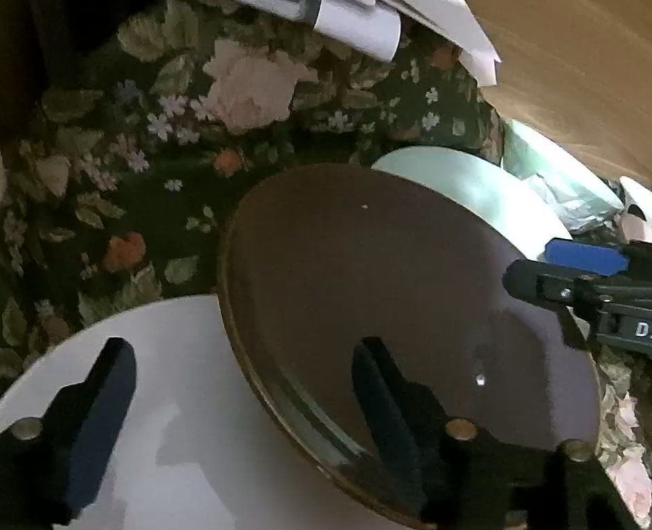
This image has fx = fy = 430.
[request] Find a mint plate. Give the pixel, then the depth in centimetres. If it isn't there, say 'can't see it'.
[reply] 472,185, 32.0cm
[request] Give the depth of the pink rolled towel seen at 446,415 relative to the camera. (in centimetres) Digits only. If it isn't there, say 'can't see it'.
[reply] can't see it
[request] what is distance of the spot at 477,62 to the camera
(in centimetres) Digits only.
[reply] 29.4
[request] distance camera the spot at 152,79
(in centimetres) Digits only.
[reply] 19.2
